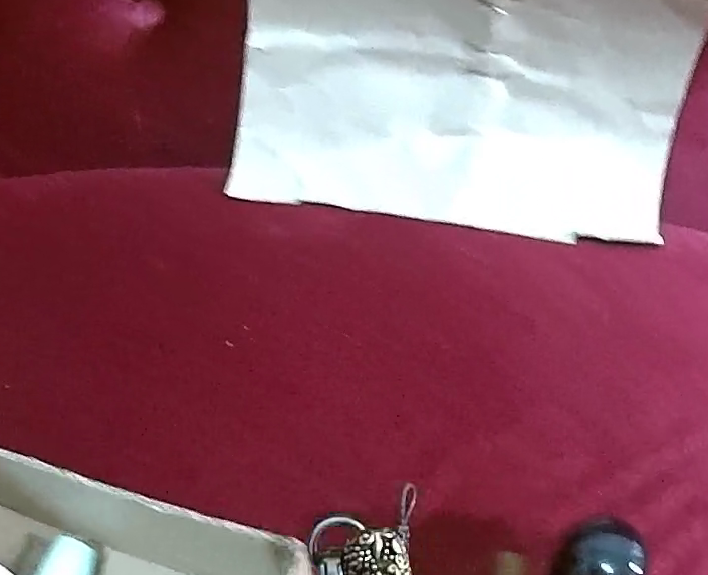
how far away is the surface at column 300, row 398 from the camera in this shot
31.7 cm
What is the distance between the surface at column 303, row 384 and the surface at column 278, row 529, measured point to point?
8.3 cm
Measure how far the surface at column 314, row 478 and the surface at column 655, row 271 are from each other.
26.5 cm
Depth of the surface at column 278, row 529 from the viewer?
26.3 cm
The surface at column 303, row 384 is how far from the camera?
32.3 cm
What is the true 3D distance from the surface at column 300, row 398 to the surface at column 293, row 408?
0.7 cm
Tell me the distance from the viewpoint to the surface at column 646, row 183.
41.7 cm
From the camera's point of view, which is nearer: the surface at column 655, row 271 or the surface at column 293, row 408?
The surface at column 293, row 408
